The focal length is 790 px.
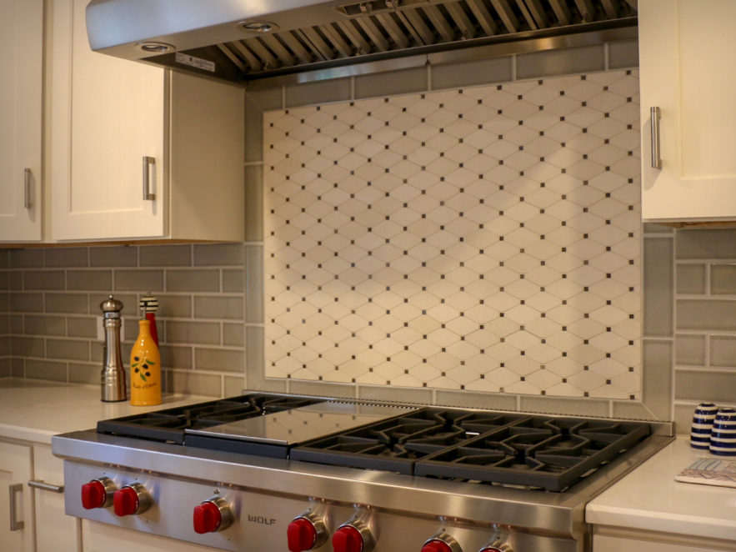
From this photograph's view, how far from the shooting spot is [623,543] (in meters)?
1.22

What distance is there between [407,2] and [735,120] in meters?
0.66

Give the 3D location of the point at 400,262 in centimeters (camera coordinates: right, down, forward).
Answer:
(9, -4, 212)

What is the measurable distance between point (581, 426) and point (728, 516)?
584mm

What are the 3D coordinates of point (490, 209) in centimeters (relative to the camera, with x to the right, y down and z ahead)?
(31, -17, 198)

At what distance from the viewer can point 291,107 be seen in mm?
2320

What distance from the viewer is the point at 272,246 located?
92.6 inches

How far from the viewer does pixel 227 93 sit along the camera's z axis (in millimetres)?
2349

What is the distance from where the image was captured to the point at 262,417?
1.90 meters

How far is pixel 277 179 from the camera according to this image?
7.70ft

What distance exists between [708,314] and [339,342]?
985 mm

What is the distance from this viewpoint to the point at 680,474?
1384 mm

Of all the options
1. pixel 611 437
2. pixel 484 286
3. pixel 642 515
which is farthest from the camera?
pixel 484 286

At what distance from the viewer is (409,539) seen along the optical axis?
135 cm

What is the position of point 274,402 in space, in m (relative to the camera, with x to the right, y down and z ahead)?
(-0.26, 0.35, 2.21)

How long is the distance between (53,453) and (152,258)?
0.87 m

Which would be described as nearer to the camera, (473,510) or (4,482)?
(473,510)

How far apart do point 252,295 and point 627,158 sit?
116 centimetres

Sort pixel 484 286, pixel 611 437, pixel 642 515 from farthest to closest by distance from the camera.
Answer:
pixel 484 286, pixel 611 437, pixel 642 515

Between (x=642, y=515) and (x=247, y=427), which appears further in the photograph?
(x=247, y=427)

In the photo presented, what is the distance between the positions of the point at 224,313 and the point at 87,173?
57 centimetres

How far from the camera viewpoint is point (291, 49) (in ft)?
7.25

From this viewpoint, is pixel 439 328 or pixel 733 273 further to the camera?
pixel 439 328
